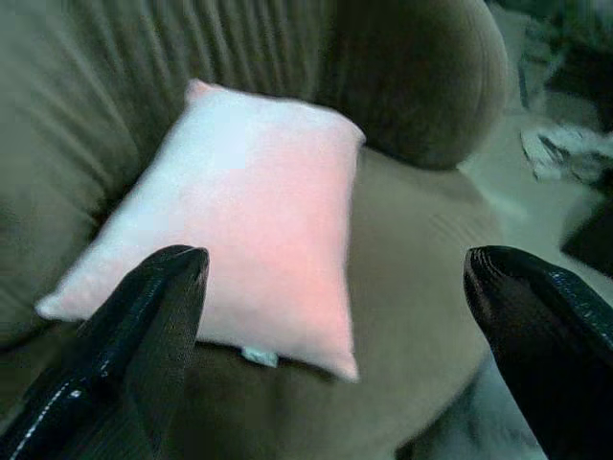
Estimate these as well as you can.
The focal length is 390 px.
What's the range from the camera to the surface at (479, 211), in cm? Round it. Leave out the unit.
66
Is the surface at (68, 157) more than 90 centimeters from where the picture was taken? Reply YES or NO.
NO
Please identify which of the surface at (239, 177) and the surface at (488, 43) is nearest the camera.
surface at (239, 177)
Where along the depth axis is the surface at (564, 441), counting from the camera, in cm? Round it. Leave out the unit.
7
Compute the depth of the surface at (159, 95) in camera coordinates. Use cm. Round it. Leave out the unit.
55
How far is the surface at (190, 21) from where the picture was taken, in cm? Round it. Leave out the unit.
54
I'd like to know the distance between the surface at (159, 95) and the surface at (564, 441). Use cm. Round it. Leave out the unit.
59
